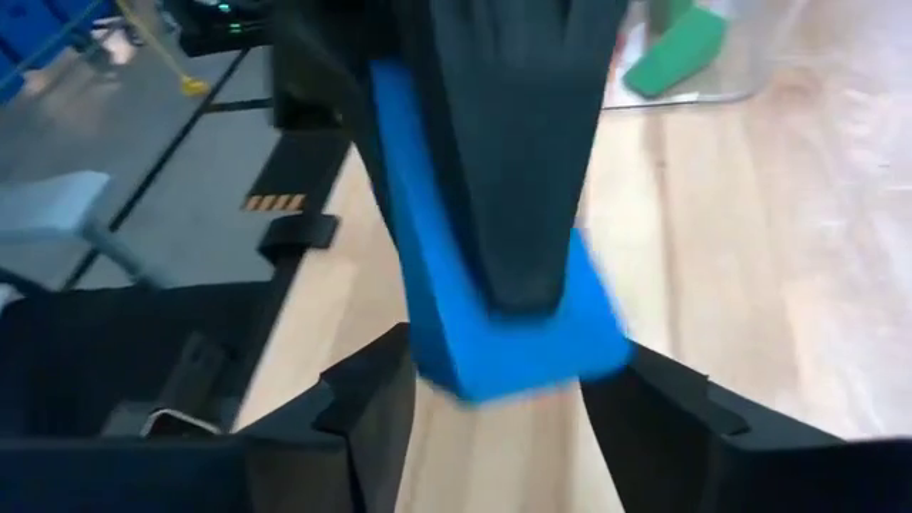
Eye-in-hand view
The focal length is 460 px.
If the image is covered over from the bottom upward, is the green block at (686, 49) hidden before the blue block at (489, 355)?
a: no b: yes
a: no
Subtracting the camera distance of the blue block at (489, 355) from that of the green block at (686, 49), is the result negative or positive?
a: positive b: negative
a: positive
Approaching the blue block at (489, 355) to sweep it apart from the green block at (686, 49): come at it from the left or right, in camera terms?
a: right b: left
a: right
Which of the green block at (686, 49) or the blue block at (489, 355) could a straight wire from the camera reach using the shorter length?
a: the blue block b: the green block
a: the blue block
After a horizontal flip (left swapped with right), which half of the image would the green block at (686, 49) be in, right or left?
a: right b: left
b: left
